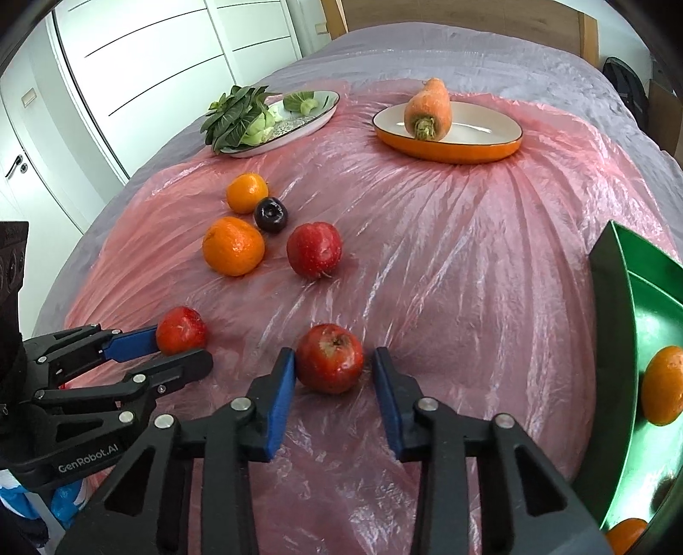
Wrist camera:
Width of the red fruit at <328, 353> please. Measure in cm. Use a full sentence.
The red fruit at <328, 353> is roughly 2.9 centimeters across.
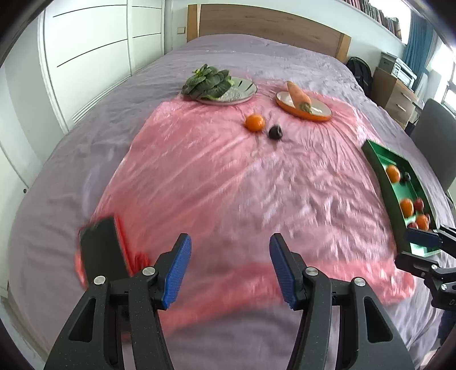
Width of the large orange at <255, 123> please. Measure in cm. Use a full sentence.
The large orange at <255, 123> is roughly 4.0 centimeters across.
